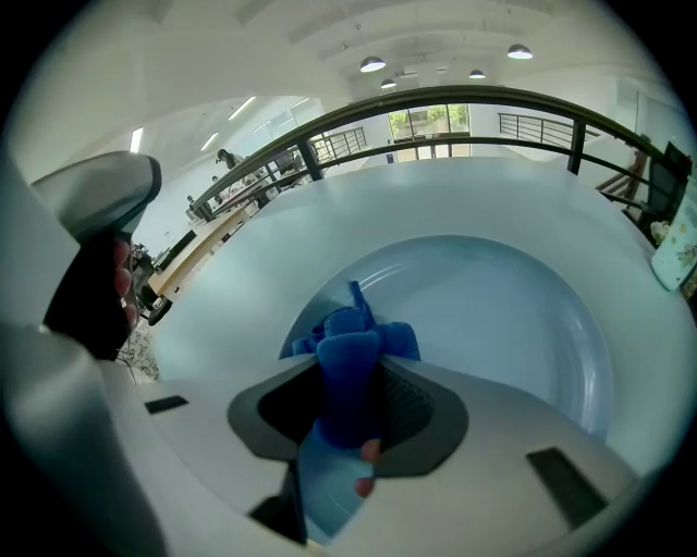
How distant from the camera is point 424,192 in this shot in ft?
1.02

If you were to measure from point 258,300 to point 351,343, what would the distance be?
19.3cm

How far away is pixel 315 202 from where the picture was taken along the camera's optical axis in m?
0.45

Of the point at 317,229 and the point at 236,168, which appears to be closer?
the point at 317,229

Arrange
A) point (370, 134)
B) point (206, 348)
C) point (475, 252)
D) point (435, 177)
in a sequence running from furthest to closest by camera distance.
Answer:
1. point (370, 134)
2. point (435, 177)
3. point (206, 348)
4. point (475, 252)

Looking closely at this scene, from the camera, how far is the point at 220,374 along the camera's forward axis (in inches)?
5.96

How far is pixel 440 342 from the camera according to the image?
117mm

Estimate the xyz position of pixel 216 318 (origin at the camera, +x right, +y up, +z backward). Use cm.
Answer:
(-22.4, -8.0, -22.8)

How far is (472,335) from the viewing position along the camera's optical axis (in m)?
0.11

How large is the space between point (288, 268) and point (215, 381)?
0.19m

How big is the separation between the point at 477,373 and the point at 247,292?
12.34 inches

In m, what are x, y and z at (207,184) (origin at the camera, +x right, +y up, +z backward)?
(-4.765, 2.971, -4.126)

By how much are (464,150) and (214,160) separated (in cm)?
882.0

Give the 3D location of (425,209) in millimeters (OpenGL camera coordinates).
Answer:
(137, 110, -262)

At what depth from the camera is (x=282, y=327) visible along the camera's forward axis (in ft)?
0.59

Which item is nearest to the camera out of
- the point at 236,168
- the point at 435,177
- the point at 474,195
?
the point at 474,195

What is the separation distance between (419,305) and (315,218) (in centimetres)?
31.4

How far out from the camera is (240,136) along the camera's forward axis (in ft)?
12.70

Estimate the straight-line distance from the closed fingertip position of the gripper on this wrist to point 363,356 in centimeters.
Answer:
2.6

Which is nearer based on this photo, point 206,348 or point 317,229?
point 206,348

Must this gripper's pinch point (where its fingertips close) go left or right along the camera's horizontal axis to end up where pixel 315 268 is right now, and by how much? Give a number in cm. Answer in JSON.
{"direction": "left", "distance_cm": 4.1}

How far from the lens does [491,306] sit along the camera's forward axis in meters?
0.12

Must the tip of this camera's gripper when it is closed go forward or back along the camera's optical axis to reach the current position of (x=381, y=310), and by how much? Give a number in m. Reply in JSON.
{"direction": "forward", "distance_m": 0.044}

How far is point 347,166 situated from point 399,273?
523.9cm

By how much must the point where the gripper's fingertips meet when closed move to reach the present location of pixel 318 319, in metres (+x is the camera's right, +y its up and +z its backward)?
(-0.020, 0.009, -0.039)

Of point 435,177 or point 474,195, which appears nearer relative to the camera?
point 474,195

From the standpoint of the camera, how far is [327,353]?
8.7 centimetres
